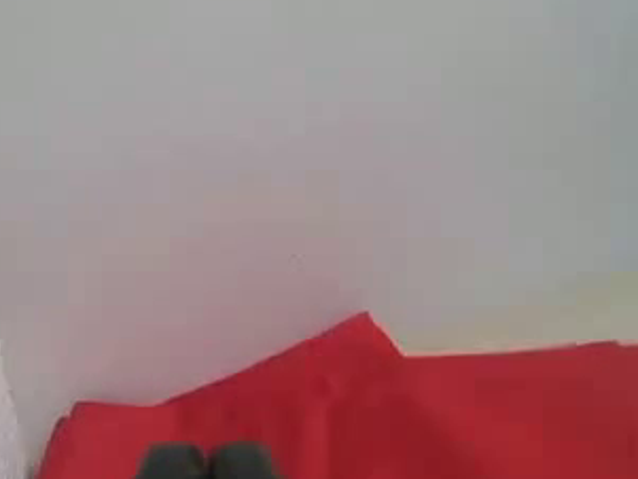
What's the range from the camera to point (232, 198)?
672 millimeters

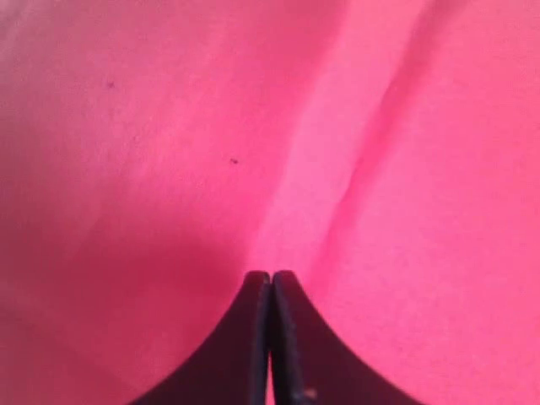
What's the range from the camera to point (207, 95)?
158 millimeters

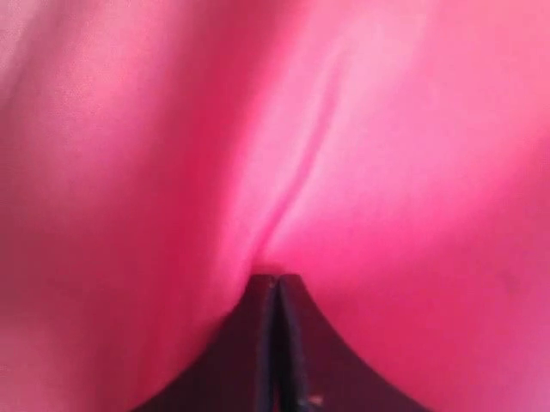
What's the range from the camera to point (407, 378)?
121 millimeters

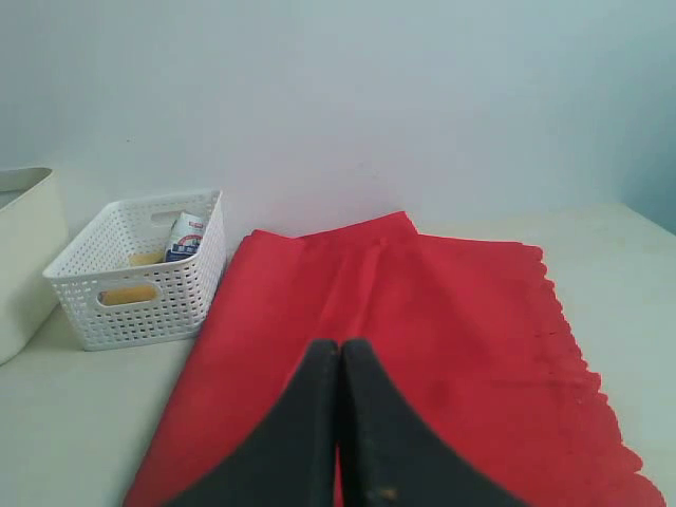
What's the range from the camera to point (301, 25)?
600 millimeters

